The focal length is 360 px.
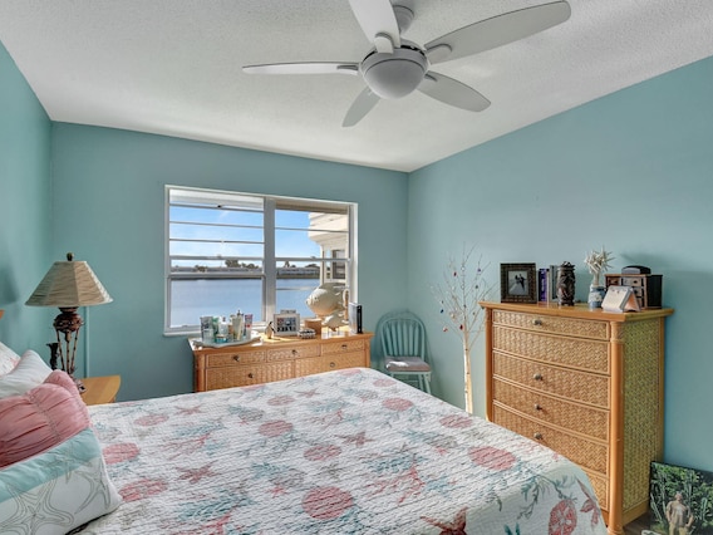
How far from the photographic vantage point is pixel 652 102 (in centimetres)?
222

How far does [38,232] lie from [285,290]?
2.04 meters

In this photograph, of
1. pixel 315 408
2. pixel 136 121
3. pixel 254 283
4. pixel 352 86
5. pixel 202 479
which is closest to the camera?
pixel 202 479

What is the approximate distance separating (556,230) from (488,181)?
784mm

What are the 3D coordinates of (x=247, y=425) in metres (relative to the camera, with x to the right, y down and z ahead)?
(-0.50, 0.72, 1.61)

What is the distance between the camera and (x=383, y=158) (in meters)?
3.73

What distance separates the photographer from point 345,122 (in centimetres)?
210

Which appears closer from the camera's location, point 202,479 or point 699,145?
point 202,479

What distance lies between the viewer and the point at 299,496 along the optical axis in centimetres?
110

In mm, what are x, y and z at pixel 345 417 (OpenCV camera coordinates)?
(-56, 722, 1709)

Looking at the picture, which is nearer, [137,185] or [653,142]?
[653,142]

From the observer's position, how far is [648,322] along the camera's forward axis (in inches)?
82.9

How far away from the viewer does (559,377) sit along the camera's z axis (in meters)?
2.24

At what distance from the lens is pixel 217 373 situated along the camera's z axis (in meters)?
2.85

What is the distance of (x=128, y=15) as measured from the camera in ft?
5.16

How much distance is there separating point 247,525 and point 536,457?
41.7 inches

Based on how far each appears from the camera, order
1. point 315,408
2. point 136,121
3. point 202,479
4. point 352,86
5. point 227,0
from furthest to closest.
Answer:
1. point 136,121
2. point 352,86
3. point 315,408
4. point 227,0
5. point 202,479

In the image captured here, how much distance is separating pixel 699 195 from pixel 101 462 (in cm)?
297

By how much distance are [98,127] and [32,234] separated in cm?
105

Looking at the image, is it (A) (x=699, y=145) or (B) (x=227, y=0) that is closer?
(B) (x=227, y=0)

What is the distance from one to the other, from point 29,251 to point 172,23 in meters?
1.76

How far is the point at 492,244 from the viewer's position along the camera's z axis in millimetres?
3238

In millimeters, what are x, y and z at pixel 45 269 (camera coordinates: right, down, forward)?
(-2373, 15, 2597)
